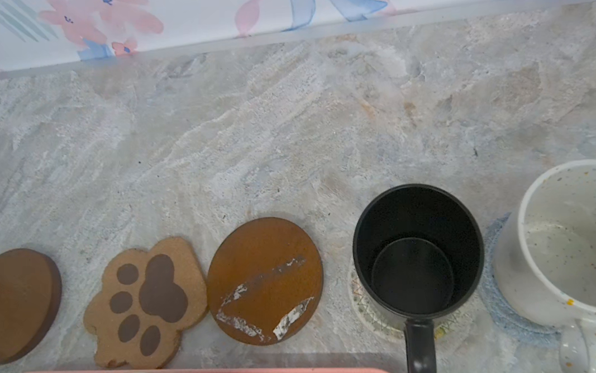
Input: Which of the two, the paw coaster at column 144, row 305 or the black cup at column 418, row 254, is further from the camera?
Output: paw coaster
